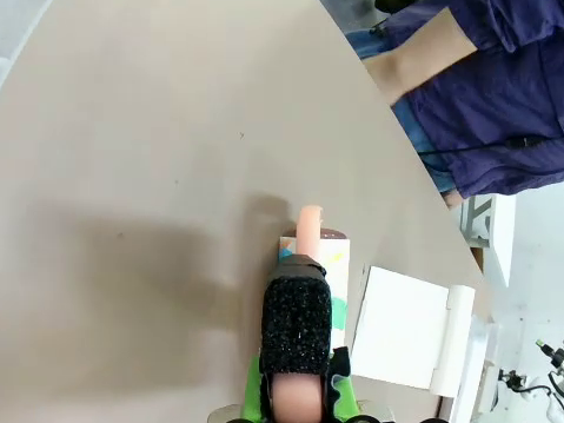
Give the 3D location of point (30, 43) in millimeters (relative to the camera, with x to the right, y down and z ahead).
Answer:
(-101, -70, 144)

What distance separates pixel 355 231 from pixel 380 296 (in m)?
0.073

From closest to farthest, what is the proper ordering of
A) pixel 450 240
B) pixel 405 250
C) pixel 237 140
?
pixel 237 140
pixel 405 250
pixel 450 240

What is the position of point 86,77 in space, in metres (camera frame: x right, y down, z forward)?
(-0.084, -0.060, 0.167)

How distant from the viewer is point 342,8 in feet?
5.939

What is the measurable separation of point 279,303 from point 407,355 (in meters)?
0.307

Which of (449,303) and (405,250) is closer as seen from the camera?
(449,303)

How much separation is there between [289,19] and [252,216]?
139mm

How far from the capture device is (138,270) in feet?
0.629

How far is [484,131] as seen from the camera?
2.131 feet

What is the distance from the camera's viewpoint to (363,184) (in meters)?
0.363

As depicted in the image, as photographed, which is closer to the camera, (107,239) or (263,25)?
(107,239)

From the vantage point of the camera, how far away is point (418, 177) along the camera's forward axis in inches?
18.59

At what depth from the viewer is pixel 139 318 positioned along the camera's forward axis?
0.630 ft

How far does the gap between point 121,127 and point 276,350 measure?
128 mm

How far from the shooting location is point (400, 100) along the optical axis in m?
0.708

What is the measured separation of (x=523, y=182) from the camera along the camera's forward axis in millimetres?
700

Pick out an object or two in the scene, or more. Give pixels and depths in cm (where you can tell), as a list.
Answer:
- white stand [402,326]: 37.7 cm
- roller [309,226]
